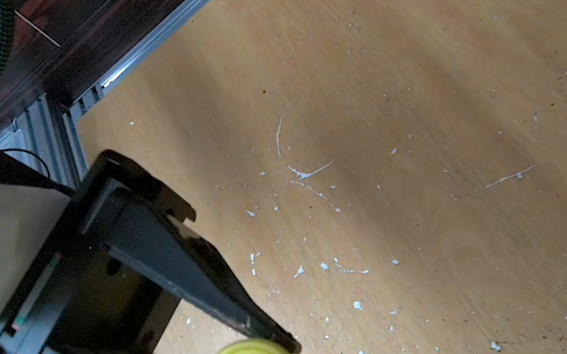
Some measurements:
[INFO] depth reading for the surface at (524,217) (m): 0.332
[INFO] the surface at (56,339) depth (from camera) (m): 0.135
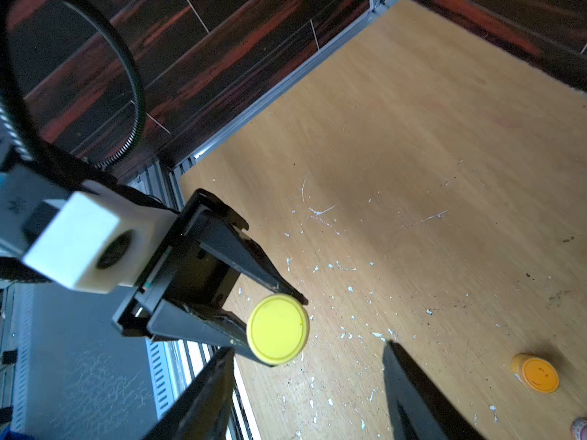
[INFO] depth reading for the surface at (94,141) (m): 0.608
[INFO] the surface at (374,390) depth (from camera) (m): 0.347
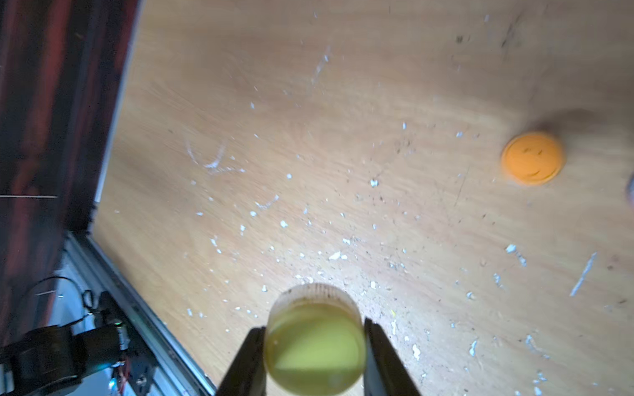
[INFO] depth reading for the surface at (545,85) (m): 0.208
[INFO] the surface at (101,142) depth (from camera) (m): 0.626
